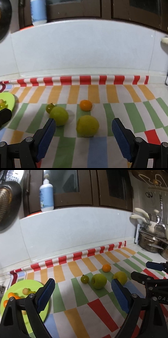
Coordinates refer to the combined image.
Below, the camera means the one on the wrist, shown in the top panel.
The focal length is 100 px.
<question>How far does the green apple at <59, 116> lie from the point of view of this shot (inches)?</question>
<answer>I'd say 8.7 inches.</answer>
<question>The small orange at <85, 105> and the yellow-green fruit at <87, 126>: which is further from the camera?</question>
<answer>The small orange is further.</answer>
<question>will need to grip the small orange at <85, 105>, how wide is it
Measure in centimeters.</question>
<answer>I'd put it at 3.6 centimeters.</answer>
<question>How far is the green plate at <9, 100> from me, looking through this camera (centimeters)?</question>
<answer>30.2 centimeters from the camera.</answer>
